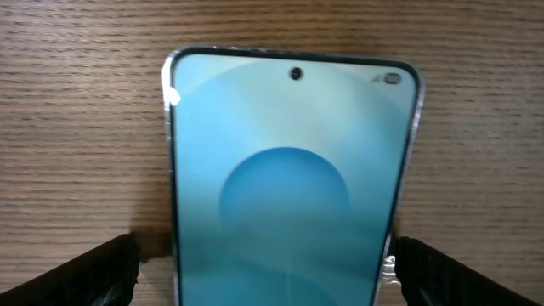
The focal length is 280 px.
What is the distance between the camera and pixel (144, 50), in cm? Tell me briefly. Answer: From the viewpoint of this photo, pixel (144, 50) is 8.0 cm away.
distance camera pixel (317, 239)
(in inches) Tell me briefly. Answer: Pixel (317, 239) sits 3.4 in from the camera.
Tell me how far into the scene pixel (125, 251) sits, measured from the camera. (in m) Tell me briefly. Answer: The estimated depth of pixel (125, 251) from the camera is 0.087 m.
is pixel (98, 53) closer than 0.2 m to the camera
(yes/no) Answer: yes
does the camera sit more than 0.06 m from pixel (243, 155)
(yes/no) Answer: yes
